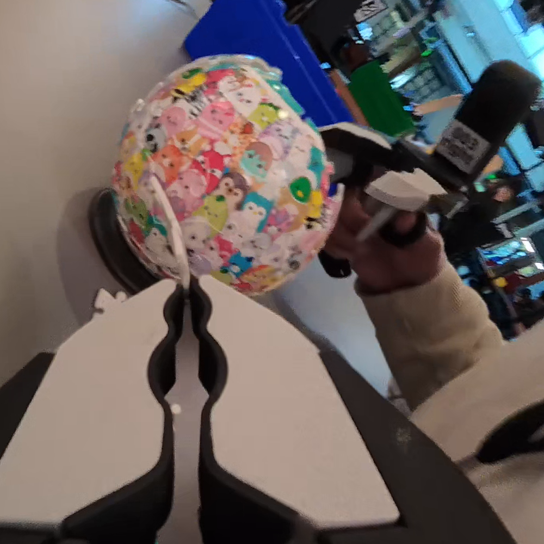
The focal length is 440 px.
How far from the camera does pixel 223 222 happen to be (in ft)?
0.655

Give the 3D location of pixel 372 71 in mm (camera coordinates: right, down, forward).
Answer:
(340, -723, 1793)

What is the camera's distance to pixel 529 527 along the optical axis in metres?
0.255

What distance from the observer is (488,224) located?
3995mm

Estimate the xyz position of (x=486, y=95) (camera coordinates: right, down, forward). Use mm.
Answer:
(158, -132, 391)

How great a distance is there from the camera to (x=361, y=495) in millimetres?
67

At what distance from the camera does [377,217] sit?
34.6cm

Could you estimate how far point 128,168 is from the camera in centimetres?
20.8

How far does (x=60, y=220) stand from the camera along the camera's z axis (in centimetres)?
22.7

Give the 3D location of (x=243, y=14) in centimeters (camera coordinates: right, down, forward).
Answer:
(-3.9, -29.1, 53.5)

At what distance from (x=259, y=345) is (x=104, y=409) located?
0.120 ft

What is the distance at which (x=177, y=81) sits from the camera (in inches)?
8.33

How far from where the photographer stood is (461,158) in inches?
16.46
